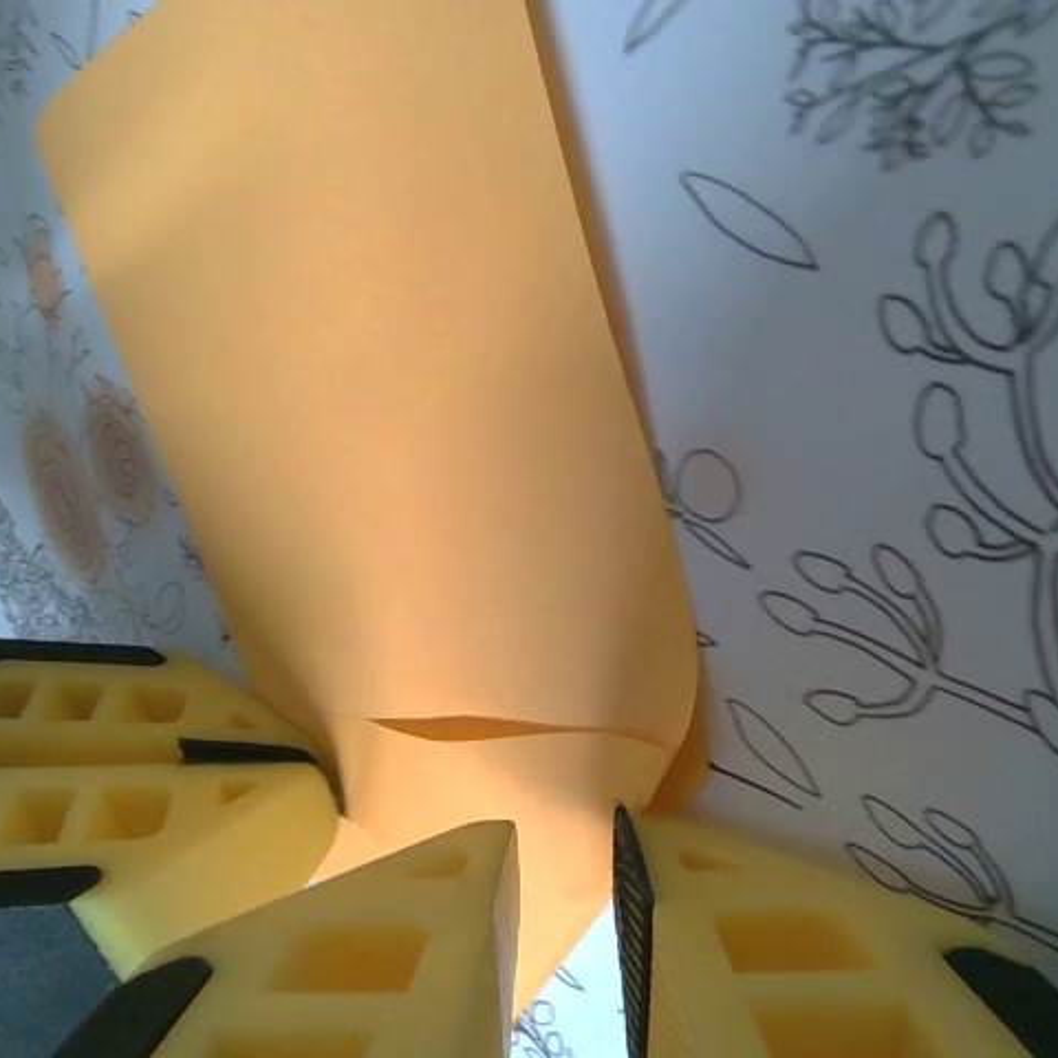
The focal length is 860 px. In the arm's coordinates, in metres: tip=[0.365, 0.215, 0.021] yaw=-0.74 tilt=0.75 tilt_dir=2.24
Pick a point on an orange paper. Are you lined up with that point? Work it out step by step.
Orange paper: pixel (318, 199)
Going straight down, the gripper lands at: (620, 820)
Offset right in the picture ≈ -0.044 m
Offset up in the picture ≈ 0.069 m
Picture right, in the arm's axes = (cos(yaw), sin(yaw)) = (cos(-0.74), sin(-0.74)) = (0.738, -0.674)
Picture up, in the arm's axes = (-sin(yaw), cos(yaw)) = (0.674, 0.738)
Move = offset right × picture right + offset up × picture up = -0.044 × (0.738, -0.674) + 0.069 × (0.674, 0.738) = (0.014, 0.081) m
Goal = tip + move = (0.365, 0.215) + (0.014, 0.081) = (0.379, 0.296) m
Length of the move = √(0.014² + 0.081²) = 0.082 m
Lined up (within 0.02 m)? 0.082 ≥ 0.02, so no
